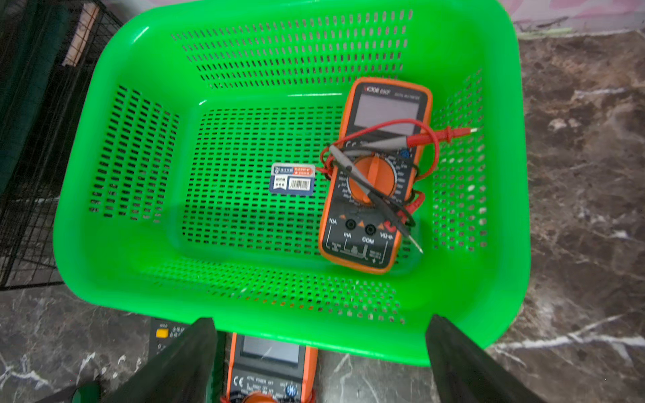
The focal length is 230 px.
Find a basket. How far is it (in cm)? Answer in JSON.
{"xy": [115, 272], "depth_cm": 20.8}
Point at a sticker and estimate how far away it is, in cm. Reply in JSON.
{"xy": [293, 178], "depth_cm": 26.8}
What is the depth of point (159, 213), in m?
0.28
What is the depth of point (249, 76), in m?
0.27
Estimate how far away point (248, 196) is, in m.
0.28
